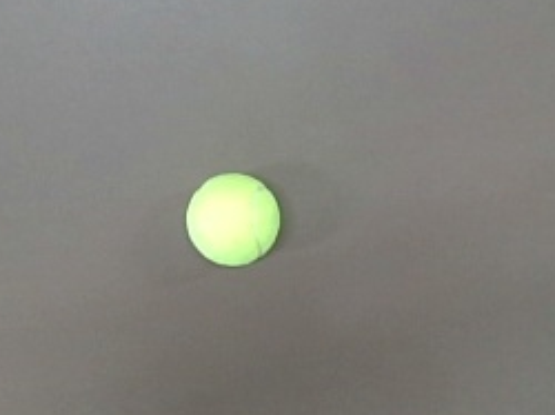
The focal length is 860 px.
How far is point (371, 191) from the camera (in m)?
0.65
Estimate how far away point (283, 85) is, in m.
0.64
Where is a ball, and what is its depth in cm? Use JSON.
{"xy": [231, 223], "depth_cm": 59.5}
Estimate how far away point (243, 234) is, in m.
0.60
